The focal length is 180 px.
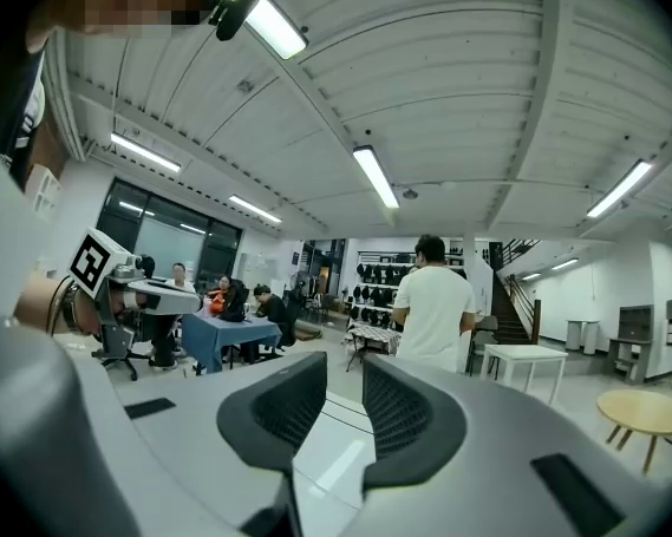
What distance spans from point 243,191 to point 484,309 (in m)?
6.654

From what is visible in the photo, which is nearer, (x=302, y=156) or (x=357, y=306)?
(x=302, y=156)

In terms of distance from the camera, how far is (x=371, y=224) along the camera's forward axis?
415.4cm

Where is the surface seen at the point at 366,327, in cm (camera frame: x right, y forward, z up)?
(53.0, 300.8, -103.7)

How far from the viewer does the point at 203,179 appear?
2962 mm

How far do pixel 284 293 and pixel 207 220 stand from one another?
287.6 cm

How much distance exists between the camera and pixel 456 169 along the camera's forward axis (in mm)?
1844

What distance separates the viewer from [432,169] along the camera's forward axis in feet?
6.483

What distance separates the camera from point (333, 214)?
12.941 feet

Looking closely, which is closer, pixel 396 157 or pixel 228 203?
pixel 396 157

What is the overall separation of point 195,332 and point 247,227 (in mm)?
3746

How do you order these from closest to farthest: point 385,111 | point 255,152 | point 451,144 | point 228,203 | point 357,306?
point 385,111 < point 451,144 < point 255,152 < point 357,306 < point 228,203

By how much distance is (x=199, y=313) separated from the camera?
1.530 metres

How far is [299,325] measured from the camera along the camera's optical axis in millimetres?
4576

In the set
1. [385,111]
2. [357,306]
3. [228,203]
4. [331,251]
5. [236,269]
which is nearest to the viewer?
[385,111]

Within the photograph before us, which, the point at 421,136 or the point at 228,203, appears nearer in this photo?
the point at 421,136

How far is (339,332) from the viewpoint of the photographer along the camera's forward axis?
420.0 centimetres

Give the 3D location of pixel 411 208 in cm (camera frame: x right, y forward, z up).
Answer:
(140.5, 306.6, 113.1)

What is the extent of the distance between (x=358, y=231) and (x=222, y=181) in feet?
10.508

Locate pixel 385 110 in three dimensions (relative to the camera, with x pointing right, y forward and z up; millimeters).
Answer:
(456, 1335, 1524)

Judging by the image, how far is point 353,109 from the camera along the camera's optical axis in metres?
1.391

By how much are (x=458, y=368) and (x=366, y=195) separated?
3.488 metres

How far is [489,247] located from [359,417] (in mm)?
6742
